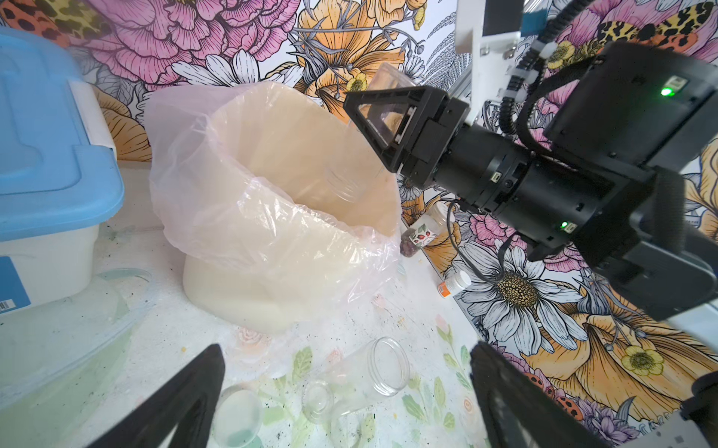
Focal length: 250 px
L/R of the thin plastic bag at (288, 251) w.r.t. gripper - Left
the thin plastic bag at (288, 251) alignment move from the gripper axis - 2.1 in left and 1.3 in down
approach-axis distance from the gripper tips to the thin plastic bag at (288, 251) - 4.5 in
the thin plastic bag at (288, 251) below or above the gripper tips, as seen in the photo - Above
